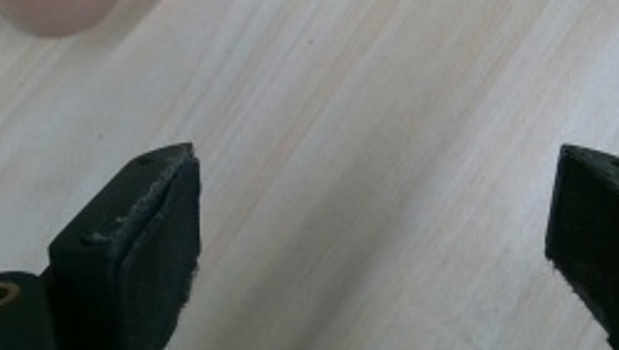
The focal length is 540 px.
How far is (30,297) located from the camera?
0.216ft

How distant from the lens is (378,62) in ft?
0.547

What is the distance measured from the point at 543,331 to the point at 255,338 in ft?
0.283

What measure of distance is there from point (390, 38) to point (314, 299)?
0.276ft

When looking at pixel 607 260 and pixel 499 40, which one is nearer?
pixel 607 260

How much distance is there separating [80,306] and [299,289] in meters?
0.098

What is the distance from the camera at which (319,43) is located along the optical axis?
167 mm

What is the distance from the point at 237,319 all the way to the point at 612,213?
11.1 centimetres

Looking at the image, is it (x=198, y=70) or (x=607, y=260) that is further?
(x=198, y=70)

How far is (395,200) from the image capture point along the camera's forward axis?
0.163 m

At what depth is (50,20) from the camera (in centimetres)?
15.4

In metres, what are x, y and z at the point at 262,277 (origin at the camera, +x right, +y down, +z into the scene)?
(-0.014, 0.030, 0.161)

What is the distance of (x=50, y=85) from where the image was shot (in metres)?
0.165

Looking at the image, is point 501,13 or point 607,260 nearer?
point 607,260

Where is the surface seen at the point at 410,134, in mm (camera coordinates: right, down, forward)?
(31, -13, 165)

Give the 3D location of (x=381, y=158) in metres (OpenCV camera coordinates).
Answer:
(0.022, -0.005, 0.164)

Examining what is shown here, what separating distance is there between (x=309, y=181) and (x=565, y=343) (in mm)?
91

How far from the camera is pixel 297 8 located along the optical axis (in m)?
0.168

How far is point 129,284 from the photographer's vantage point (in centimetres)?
7.0

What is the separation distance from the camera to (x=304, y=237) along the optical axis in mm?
162

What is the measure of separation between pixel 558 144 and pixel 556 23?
40 mm
